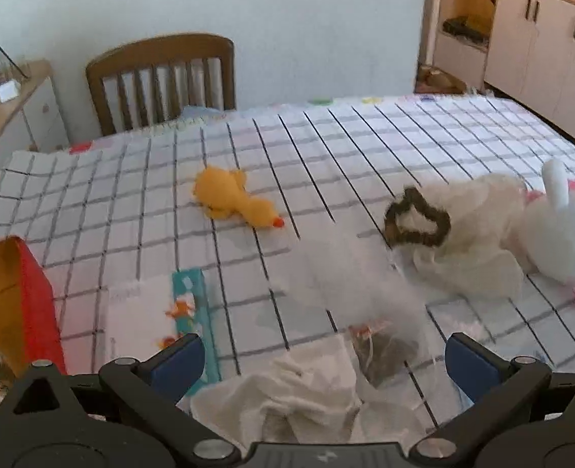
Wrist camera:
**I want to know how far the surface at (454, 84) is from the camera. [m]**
2.636 metres, roughly.

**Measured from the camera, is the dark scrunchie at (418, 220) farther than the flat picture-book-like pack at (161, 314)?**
yes

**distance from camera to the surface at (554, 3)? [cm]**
I'd say 153.5 centimetres.

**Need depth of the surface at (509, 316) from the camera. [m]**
The depth is 0.275 metres.

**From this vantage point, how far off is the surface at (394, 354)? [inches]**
It's about 9.9 inches away.

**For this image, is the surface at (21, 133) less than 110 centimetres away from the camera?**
yes

